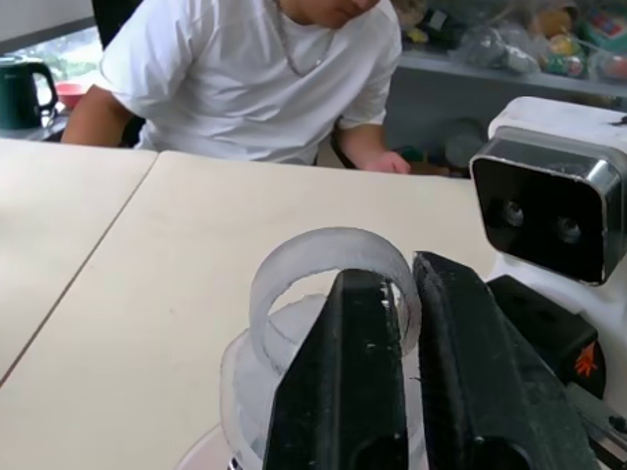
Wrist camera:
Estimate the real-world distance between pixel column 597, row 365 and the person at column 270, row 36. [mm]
815 millimetres

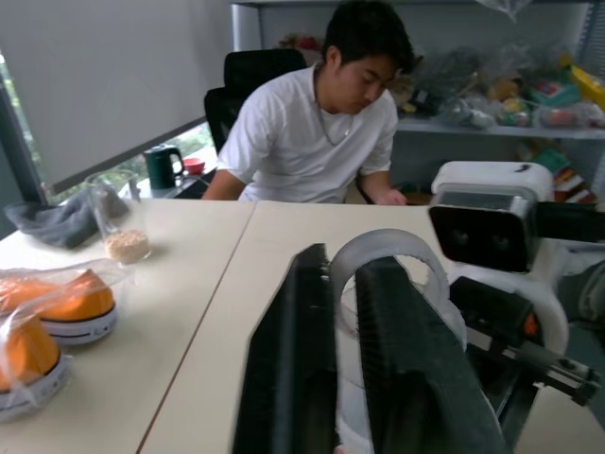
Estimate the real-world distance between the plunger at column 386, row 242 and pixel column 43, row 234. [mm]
640 millimetres

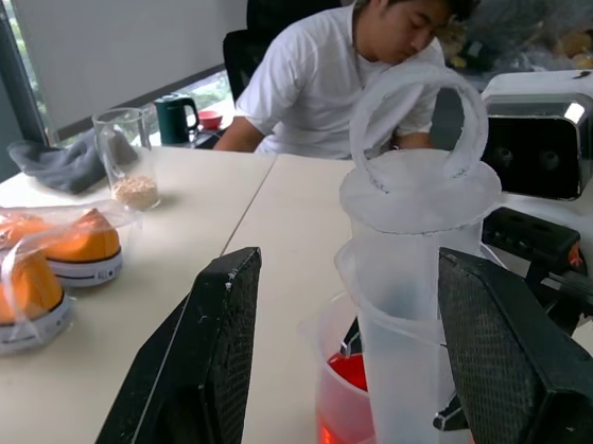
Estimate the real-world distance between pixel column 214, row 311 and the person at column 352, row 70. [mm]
961 millimetres

